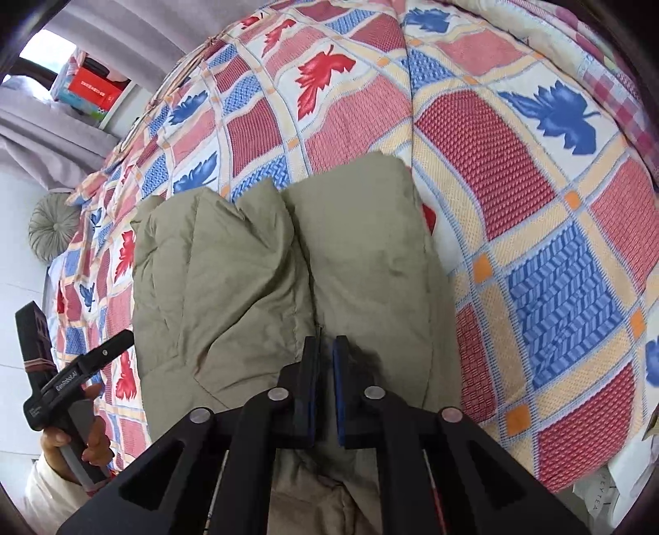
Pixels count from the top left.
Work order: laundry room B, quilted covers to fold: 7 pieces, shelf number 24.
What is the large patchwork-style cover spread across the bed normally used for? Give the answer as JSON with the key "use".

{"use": "covering a bed"}

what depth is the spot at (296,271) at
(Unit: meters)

0.146

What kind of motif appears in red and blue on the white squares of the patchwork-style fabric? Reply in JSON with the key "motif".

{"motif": "leaves"}

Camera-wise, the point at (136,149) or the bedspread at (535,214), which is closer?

bedspread at (535,214)

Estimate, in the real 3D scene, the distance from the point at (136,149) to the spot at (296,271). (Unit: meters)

0.840

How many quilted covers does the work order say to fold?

The work order says to fold 7 pieces.

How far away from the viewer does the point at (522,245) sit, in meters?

0.151

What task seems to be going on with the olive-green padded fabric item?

Folding or handling it on a bed

